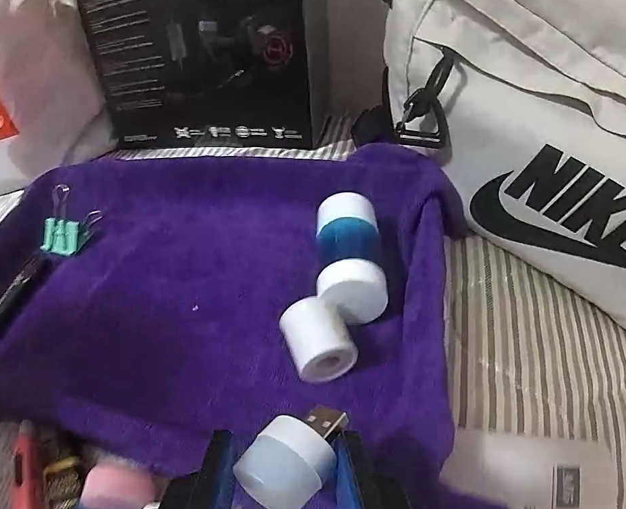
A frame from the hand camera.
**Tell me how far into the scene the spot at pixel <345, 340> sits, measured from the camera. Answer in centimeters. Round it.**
18 cm

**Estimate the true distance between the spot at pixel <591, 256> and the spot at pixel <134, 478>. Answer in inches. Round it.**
11 in

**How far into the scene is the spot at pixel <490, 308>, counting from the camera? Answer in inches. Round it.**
9 in

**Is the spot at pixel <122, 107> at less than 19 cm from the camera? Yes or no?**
No

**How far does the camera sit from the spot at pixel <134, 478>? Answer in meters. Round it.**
0.15 m

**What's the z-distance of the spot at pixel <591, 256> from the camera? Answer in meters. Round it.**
0.20 m

